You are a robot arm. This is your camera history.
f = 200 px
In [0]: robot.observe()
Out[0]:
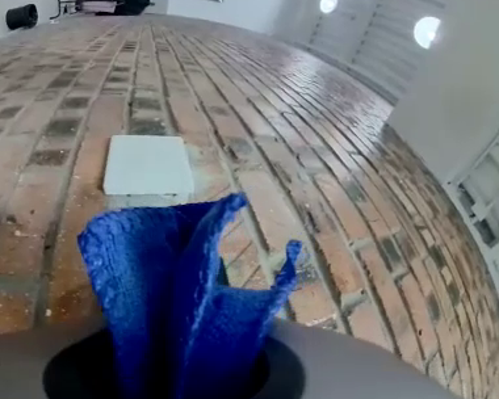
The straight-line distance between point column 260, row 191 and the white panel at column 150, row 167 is 12 centimeters.
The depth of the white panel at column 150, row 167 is 18 centimeters.
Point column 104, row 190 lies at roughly 15 centimeters from the camera.
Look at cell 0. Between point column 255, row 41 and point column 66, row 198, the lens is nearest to point column 66, row 198.
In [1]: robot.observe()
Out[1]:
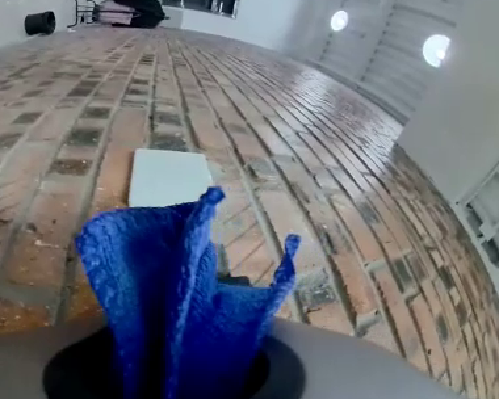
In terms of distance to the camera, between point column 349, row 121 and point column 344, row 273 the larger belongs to point column 349, row 121.
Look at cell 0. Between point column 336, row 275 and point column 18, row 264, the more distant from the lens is point column 336, row 275.
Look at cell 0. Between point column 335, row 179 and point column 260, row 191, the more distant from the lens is point column 335, row 179.
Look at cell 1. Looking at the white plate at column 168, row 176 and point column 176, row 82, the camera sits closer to the white plate at column 168, row 176.
